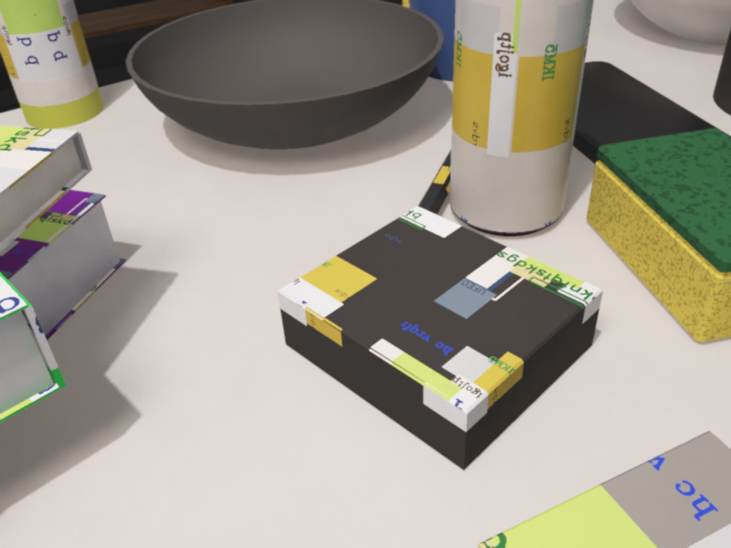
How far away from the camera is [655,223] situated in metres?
0.266

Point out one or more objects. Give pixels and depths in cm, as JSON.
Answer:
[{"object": "box", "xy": [440, 329], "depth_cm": 22.7}, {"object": "bowl", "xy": [286, 68], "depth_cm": 46.9}]

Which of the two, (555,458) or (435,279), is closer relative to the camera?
(555,458)

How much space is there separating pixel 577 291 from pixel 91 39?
2.975 metres

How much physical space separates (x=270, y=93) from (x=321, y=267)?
0.753 ft

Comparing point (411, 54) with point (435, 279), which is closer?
point (435, 279)

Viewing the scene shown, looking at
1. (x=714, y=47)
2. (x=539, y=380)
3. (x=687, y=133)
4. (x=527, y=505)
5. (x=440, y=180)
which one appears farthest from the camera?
(x=714, y=47)

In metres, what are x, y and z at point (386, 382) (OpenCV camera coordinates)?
(0.007, 0.035, 0.223)

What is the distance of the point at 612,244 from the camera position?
0.300 m

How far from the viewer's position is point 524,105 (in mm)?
273

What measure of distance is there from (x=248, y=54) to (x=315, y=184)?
0.155m

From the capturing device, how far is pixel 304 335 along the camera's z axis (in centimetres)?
24.9

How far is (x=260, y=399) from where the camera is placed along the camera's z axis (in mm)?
243

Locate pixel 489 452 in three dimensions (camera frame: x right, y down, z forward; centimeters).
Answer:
(3.9, 5.6, 22.0)

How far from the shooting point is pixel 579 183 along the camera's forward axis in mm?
350

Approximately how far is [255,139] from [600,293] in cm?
19.4

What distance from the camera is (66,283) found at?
281 mm

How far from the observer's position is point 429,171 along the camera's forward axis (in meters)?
0.367
